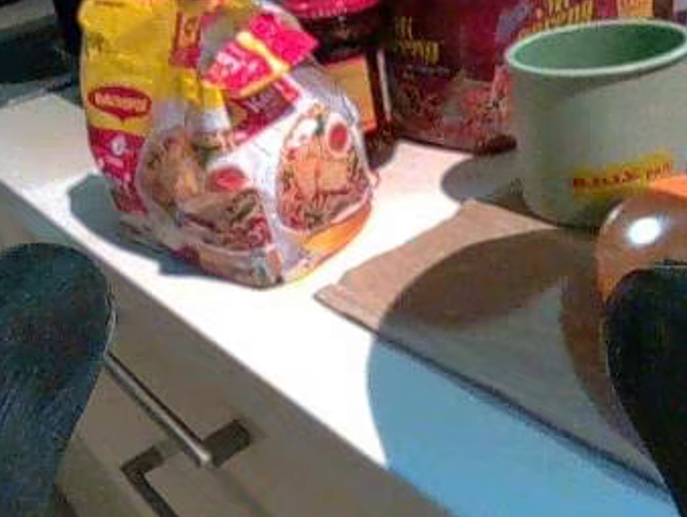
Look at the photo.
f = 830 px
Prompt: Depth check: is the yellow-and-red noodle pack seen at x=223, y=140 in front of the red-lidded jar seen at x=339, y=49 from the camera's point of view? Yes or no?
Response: Yes

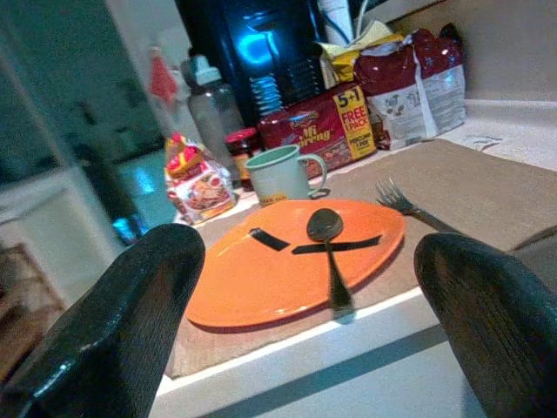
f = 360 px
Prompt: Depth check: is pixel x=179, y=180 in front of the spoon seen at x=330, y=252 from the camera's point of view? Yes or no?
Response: No

